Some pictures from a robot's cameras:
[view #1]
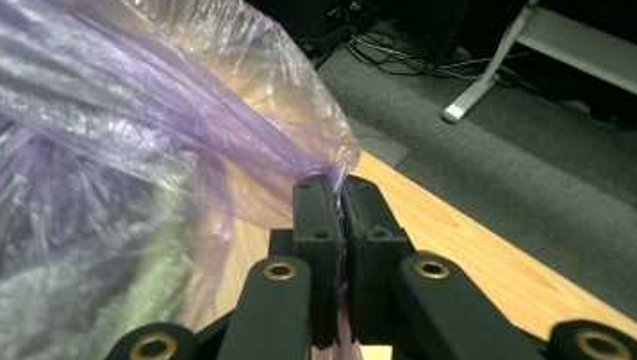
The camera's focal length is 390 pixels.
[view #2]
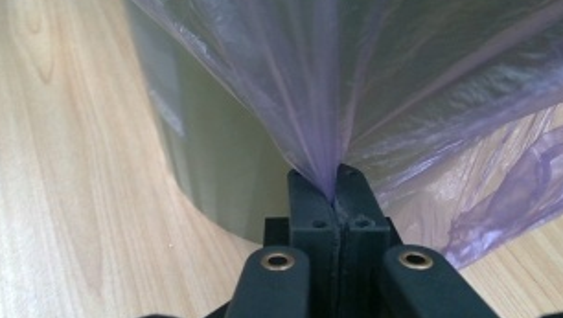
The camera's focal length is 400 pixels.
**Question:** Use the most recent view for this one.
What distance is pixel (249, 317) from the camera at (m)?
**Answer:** 0.06 m

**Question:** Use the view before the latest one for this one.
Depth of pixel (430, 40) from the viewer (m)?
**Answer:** 1.63 m

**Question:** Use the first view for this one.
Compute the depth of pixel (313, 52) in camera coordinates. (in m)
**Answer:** 1.65 m

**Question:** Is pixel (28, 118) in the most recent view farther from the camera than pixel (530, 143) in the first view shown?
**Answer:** No

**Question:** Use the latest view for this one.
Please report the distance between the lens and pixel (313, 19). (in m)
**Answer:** 0.08 m

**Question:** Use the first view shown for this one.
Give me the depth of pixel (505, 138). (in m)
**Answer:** 1.57 m

